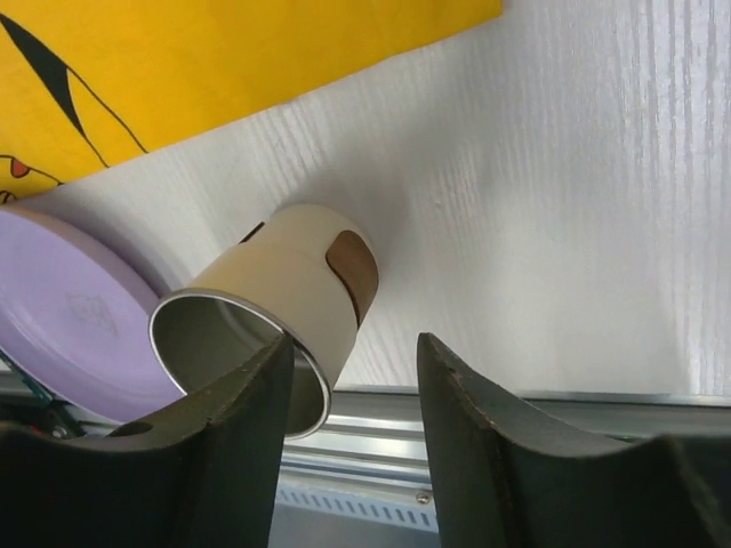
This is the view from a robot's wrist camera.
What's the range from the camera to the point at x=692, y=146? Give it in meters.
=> 0.150 m
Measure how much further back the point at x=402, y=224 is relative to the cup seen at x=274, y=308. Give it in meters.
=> 0.057 m
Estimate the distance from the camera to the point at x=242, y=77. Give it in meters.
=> 0.189 m
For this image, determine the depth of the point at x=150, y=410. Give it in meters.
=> 0.365 m
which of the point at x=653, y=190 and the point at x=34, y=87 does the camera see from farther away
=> The point at x=34, y=87
